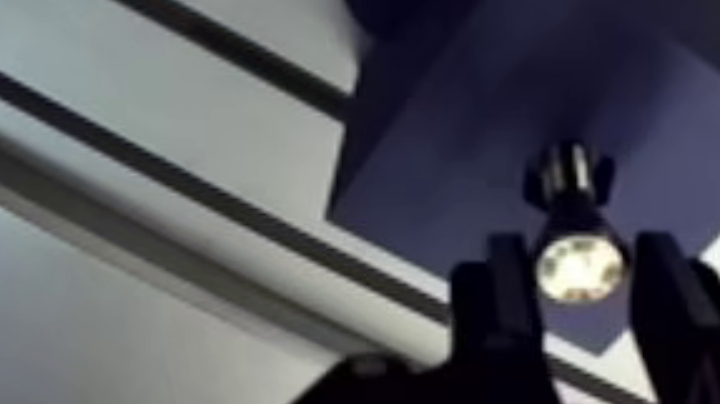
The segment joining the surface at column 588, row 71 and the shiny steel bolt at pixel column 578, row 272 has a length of 39 millimeters.
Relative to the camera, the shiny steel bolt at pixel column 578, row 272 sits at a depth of 174 millimeters.
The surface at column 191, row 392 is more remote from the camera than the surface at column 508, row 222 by 130 millimeters.
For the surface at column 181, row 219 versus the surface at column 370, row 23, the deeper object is the surface at column 181, row 219.
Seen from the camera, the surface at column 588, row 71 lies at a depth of 180 millimeters.
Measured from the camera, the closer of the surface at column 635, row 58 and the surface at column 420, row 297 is the surface at column 635, row 58.
